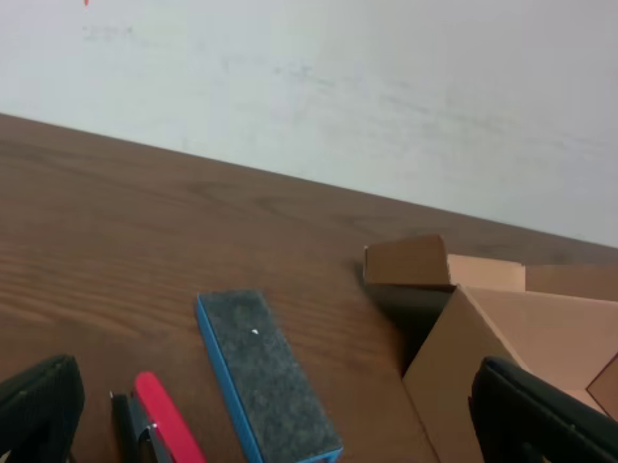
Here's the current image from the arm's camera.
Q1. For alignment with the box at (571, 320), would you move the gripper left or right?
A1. Right.

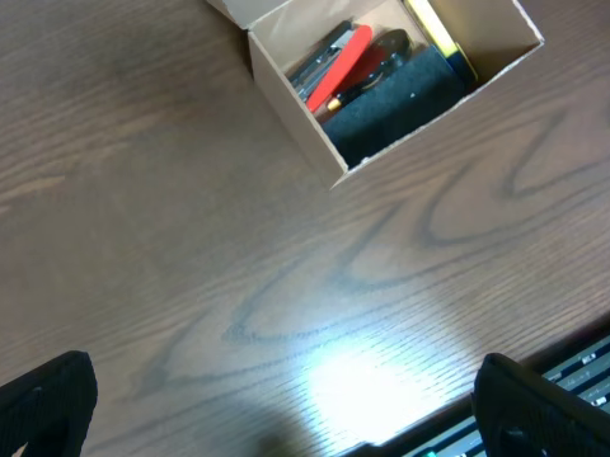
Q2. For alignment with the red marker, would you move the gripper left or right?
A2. Right.

